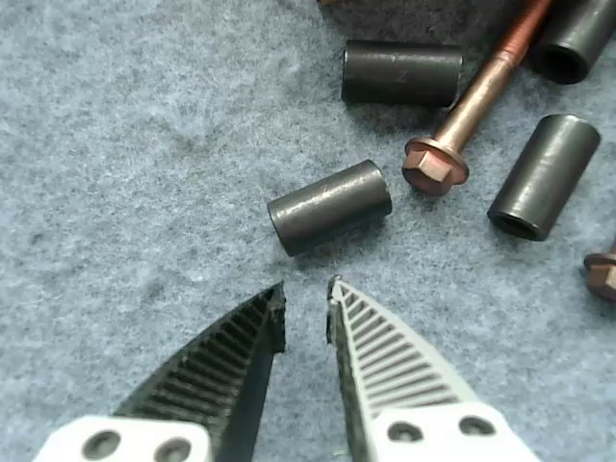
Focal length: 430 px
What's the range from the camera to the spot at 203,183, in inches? 5.6 inches
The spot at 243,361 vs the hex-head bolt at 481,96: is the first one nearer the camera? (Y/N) Y
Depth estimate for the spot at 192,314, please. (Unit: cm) 13.9 centimetres
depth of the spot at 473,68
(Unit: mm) 141 millimetres
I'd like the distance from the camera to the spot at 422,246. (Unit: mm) 137 millimetres
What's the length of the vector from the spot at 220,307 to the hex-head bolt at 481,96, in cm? 10.3 centimetres
